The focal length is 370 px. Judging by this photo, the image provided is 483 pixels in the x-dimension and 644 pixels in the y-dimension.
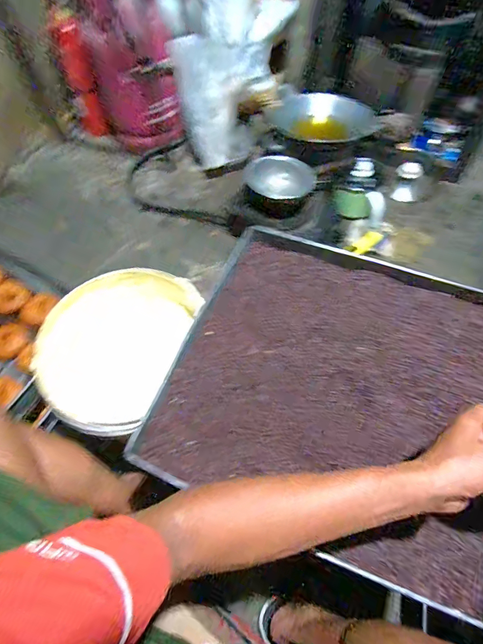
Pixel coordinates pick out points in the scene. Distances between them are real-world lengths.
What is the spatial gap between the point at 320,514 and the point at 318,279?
1.360 ft

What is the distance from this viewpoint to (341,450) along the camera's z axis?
516 mm

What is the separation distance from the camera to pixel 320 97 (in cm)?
131.8

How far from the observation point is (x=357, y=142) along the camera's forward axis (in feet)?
4.646

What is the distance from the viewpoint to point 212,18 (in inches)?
56.51

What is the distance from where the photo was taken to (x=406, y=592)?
0.414 metres

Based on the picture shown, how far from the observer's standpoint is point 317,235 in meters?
1.231

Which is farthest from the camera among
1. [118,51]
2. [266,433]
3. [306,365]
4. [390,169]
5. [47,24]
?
[390,169]

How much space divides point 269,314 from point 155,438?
0.271 m

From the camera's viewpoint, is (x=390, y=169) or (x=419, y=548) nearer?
(x=419, y=548)

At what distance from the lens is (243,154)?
1.451m

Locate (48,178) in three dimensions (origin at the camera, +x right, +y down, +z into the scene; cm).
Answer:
(-63.4, -47.0, 120.4)

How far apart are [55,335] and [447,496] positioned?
0.673 m

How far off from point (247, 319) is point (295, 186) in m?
0.750

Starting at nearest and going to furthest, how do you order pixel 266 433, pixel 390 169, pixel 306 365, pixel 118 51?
pixel 266 433
pixel 306 365
pixel 118 51
pixel 390 169

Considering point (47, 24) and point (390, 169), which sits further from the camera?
point (390, 169)

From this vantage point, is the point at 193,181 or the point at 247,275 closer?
the point at 247,275

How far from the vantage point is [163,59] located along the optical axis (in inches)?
50.32

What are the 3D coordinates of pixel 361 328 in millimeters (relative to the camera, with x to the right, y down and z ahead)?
(208, 11, 632)

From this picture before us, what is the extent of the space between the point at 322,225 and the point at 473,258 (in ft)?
2.115

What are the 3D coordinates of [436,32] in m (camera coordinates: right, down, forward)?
(0.672, -0.996, 1.254)

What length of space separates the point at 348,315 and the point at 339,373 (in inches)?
4.42

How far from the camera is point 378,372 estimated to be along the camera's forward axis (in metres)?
0.590
